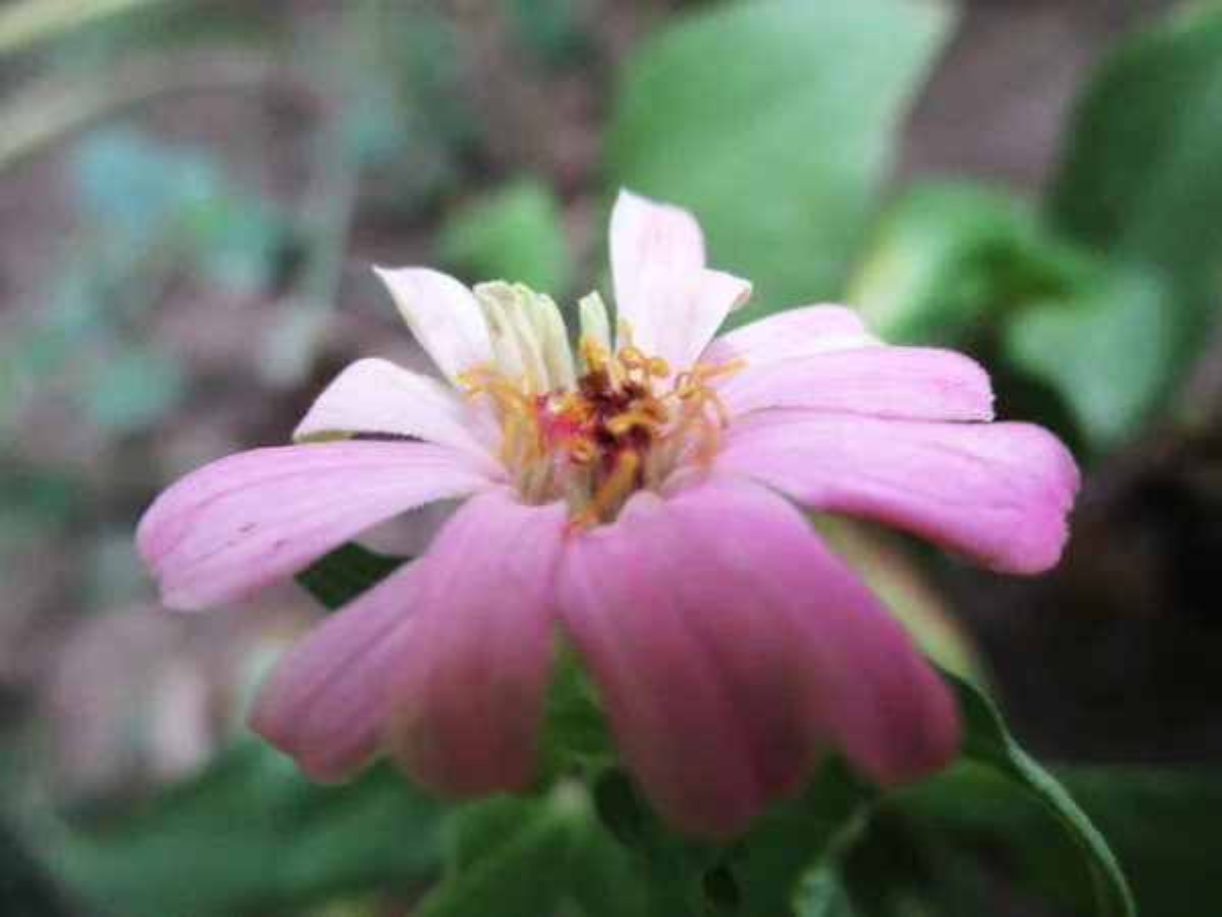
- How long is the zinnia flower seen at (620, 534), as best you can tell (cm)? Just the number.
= 5.0
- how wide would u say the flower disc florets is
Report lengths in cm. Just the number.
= 1.2
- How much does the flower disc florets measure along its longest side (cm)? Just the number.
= 1.8
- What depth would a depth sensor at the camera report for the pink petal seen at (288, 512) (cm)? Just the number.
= 9.6
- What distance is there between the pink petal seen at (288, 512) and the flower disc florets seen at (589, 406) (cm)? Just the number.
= 2.3
